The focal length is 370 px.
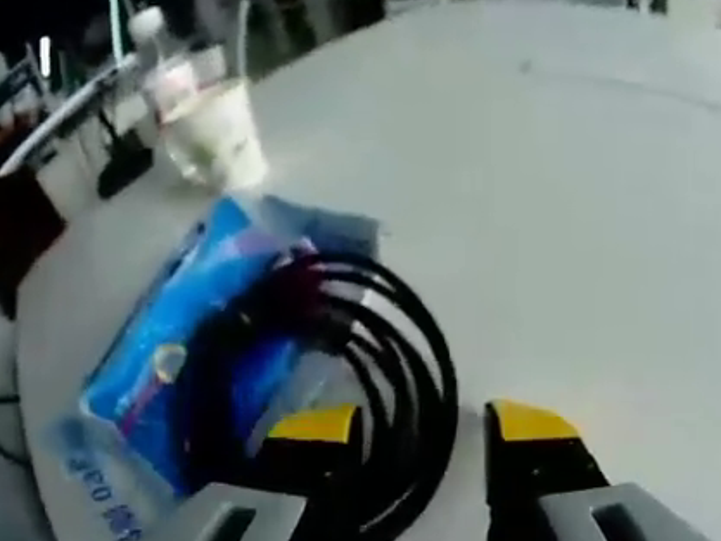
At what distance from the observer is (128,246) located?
0.957ft

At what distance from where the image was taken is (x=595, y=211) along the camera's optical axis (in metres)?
0.167

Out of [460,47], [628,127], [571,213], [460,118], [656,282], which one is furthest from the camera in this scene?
[460,47]

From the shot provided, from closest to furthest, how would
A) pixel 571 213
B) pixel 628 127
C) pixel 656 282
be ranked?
1. pixel 656 282
2. pixel 571 213
3. pixel 628 127

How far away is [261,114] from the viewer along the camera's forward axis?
1.370 ft

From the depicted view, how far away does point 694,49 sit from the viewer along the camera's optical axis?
0.298 metres

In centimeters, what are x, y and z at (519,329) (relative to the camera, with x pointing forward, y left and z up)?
(13.9, -6.4, -2.5)

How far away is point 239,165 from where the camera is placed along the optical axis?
0.893ft

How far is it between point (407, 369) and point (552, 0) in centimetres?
103.3

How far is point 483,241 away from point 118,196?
0.447 metres

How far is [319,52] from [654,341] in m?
0.706

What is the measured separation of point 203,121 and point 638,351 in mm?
293

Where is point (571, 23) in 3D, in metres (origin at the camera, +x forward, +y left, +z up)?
(0.444, -0.348, 0.423)

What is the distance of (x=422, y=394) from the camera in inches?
4.68

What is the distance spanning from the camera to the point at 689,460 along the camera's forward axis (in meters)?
0.076

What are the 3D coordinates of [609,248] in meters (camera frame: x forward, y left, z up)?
(0.149, -0.120, 0.009)

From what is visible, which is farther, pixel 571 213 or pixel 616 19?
pixel 616 19

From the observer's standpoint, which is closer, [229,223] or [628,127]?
[229,223]

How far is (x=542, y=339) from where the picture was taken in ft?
0.434

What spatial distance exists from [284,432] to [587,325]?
0.397 ft

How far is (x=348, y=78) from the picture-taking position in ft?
1.404

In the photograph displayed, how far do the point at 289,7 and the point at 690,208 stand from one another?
4.461 m

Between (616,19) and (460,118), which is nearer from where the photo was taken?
(460,118)
